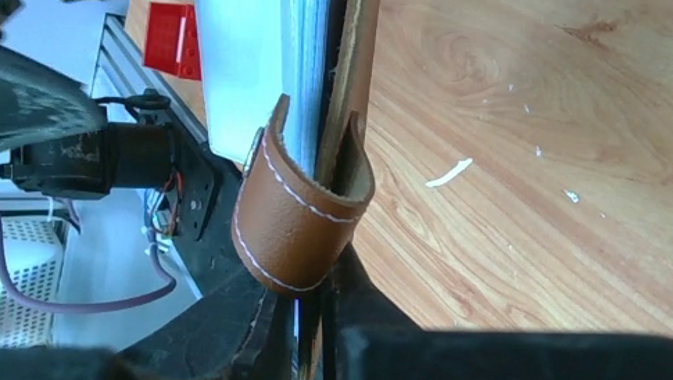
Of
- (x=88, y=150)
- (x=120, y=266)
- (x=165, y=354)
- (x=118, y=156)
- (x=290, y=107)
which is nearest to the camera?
(x=165, y=354)

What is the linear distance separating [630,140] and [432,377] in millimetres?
236

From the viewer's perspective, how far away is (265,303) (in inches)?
3.88

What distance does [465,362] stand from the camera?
0.113 ft

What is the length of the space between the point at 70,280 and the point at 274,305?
0.91 meters

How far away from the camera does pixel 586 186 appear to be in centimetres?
25.4

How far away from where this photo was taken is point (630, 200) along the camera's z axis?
9.42 inches

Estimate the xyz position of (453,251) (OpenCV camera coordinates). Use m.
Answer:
(0.061, 0.032, 0.313)

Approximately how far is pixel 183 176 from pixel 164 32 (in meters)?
0.14

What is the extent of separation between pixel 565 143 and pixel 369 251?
0.472ft

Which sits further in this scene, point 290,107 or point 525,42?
point 525,42

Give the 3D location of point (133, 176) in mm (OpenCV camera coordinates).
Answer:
(-189, -13, 554)

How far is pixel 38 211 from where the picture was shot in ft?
2.90

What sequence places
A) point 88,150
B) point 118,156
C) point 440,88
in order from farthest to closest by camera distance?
point 118,156 > point 88,150 > point 440,88

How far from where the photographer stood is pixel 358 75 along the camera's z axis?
124 mm

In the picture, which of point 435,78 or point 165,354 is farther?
point 435,78

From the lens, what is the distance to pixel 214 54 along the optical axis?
0.21m

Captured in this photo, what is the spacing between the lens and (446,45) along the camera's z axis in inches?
12.47

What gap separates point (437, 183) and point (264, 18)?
0.512 ft

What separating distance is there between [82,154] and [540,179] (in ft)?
1.25

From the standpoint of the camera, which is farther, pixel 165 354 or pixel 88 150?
pixel 88 150

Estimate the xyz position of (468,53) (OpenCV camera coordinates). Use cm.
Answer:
(6.8, -7.1, 30.5)

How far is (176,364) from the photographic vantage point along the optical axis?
2.80 inches
